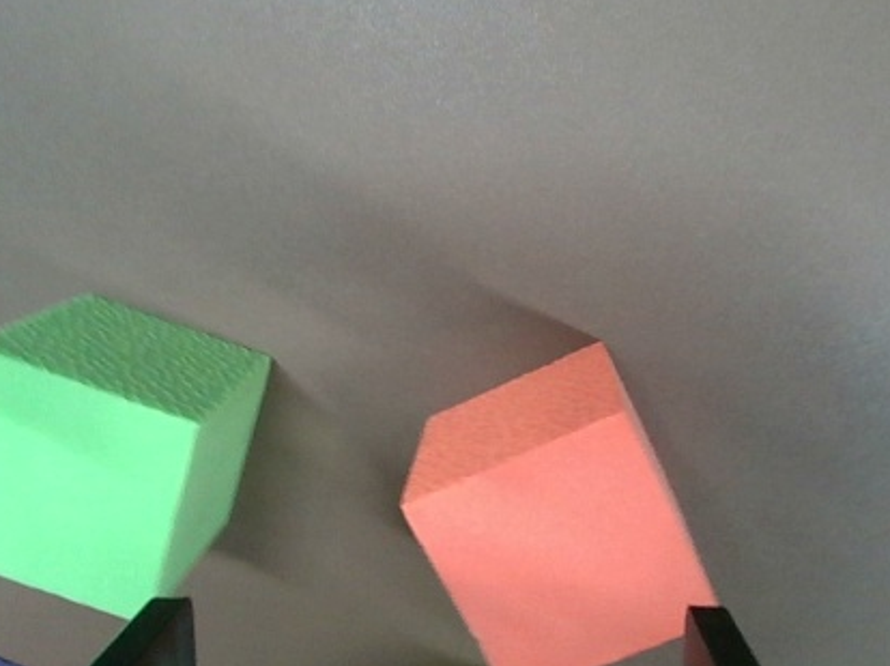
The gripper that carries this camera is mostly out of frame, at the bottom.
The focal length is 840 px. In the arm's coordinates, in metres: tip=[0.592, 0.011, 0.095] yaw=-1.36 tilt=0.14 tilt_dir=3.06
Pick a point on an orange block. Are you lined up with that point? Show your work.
Orange block: pixel (540, 505)
Spot straight below the gripper: (455, 560)
Error right in the image ≈ 0.020 m
Error up in the image ≈ 0.013 m
Image right, in the arm's axes = (cos(yaw), sin(yaw)) = (cos(-1.36), sin(-1.36)) = (0.209, -0.978)
Image up, in the arm's axes = (-sin(yaw), cos(yaw)) = (0.978, 0.209)
Move = error right × image right + error up × image up = 0.020 × (0.209, -0.978) + 0.013 × (0.978, 0.209) = (0.017, -0.017) m
Goal = tip + move = (0.592, 0.011) + (0.017, -0.017) = (0.609, -0.006) m
Distance to move = √(0.017² + (-0.017)²) = 0.024 m
Lined up (within 0.02 m)? 0.024 ≥ 0.02, so no
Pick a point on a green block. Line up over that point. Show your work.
Green block: pixel (102, 424)
Spot straight below the gripper: (455, 560)
Error right in the image ≈ -0.082 m
Error up in the image ≈ 0.034 m
Image right, in the arm's axes = (cos(yaw), sin(yaw)) = (cos(-1.36), sin(-1.36)) = (0.209, -0.978)
Image up, in the arm's axes = (-sin(yaw), cos(yaw)) = (0.978, 0.209)
Move = error right × image right + error up × image up = -0.082 × (0.209, -0.978) + 0.034 × (0.978, 0.209) = (0.016, 0.087) m
Goal = tip + move = (0.592, 0.011) + (0.016, 0.087) = (0.608, 0.098) m
Distance to move = √(0.016² + 0.087²) = 0.088 m
Lined up before moving (within 0.02 m)? 0.088 ≥ 0.02, so no
